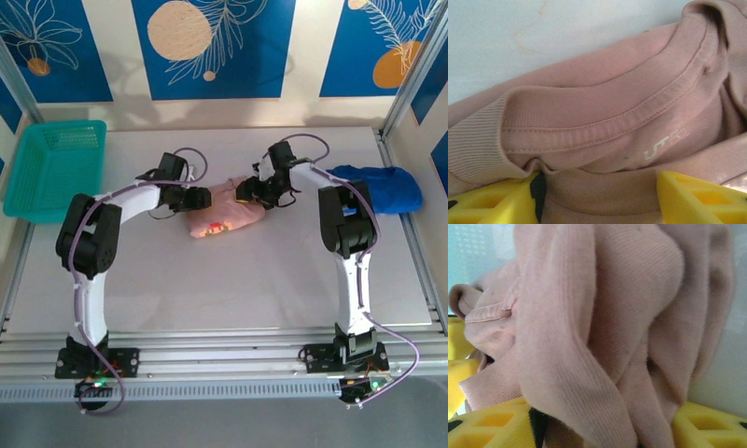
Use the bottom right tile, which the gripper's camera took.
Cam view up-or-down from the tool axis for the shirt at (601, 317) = up
